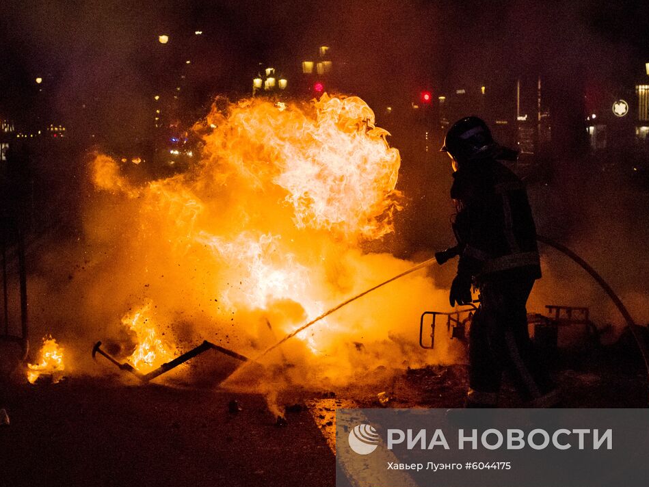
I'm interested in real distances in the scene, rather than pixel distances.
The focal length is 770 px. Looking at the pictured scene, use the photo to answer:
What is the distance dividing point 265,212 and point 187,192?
4.84 feet

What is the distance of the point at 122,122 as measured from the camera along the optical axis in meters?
22.3

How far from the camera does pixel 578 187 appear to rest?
21.8 m

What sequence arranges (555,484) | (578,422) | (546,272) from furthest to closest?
(546,272) > (578,422) > (555,484)

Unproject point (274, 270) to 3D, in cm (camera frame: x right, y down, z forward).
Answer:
(-44, 24, 679)

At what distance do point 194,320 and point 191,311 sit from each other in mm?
229

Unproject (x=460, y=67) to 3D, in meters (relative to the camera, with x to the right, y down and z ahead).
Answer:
(2.79, -3.61, 15.75)

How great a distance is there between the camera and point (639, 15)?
17862mm

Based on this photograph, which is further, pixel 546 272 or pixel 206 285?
pixel 546 272

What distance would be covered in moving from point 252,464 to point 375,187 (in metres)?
3.72

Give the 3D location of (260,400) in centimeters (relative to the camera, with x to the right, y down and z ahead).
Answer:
(-40, 97, 476)

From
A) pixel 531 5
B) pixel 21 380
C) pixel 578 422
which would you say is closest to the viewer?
pixel 578 422

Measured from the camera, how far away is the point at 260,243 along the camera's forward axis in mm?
6849

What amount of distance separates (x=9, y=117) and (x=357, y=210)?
109 ft

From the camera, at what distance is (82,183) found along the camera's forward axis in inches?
835

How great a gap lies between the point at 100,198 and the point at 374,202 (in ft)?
36.3

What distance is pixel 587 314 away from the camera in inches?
223

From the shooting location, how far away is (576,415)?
14.5 ft

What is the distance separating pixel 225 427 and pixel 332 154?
3.16 meters

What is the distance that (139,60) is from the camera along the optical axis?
15.4 metres

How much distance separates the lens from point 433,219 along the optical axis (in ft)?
47.4

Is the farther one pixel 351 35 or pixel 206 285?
pixel 351 35

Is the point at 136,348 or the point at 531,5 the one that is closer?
the point at 136,348
